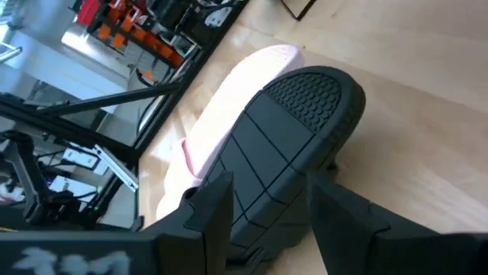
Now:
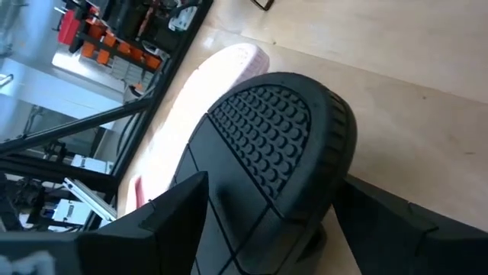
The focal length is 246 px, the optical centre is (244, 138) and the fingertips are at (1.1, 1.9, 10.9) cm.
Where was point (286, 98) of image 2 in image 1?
[327, 80]
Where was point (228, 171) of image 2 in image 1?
[285, 121]
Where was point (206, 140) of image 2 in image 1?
[262, 106]
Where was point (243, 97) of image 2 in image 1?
[294, 79]
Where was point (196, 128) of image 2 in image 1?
[252, 99]
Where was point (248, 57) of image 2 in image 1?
[290, 55]
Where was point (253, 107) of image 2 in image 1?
[302, 85]
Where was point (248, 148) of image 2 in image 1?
[300, 108]
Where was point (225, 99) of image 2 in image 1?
[279, 80]
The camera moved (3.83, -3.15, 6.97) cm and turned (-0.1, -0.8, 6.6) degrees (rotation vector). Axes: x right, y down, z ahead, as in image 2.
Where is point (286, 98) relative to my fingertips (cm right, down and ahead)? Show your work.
In image 1: (327, 80)
Lens distortion: small
Without the rotation = (327, 80) rotated by (0.1, 0.8, -6.6) degrees = (324, 70)
Parallax in x = 324 - 286 = 38 px
Pixels from centre = 324 - 244 = 80 px
Depth = (focal length · move right - pixels from centre · move ahead) / parallax = (246 · 3.83 - 80 · 6.97) / 38 = (942.18 - 557.6) / 38 = 384.58 / 38 = 10.1 cm
Right of the camera = (x - centre x) · depth / focal length = (286 - 244) · 10.1 / 246 = 1.7 cm
Down from the camera = (y - centre y) · depth / focal length = (98 - 138) · 10.1 / 246 = -1.6 cm
Offset = (right, down, depth) - fingertips = (1.7, -1.6, 10.1) - (1.1, 1.9, 10.9) = (0.6, -3.5, -0.8) cm
Between the fingers? no
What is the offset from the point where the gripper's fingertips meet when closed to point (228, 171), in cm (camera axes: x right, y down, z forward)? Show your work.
In image 1: (285, 121)
Lens distortion: small
Without the rotation = (285, 121) rotated by (0.1, 0.8, -6.6) degrees = (286, 116)
Parallax in x = 286 - 228 = 58 px
Pixels from centre = 286 - 244 = 42 px
Depth = (focal length · move right - pixels from centre · move ahead) / parallax = (246 · 3.83 - 42 · 6.97) / 58 = (942.18 - 292.74) / 58 = 649.44 / 58 = 11.2 cm
Right of the camera = (x - centre x) · depth / focal length = (228 - 244) · 11.2 / 246 = -0.7 cm
Down from the camera = (y - centre y) · depth / focal length = (171 - 138) · 11.2 / 246 = 1.5 cm
Offset = (right, down, depth) - fingertips = (-0.7, 1.5, 11.2) - (1.1, 1.9, 10.9) = (-1.8, -0.4, 0.3) cm
Between the fingers? yes
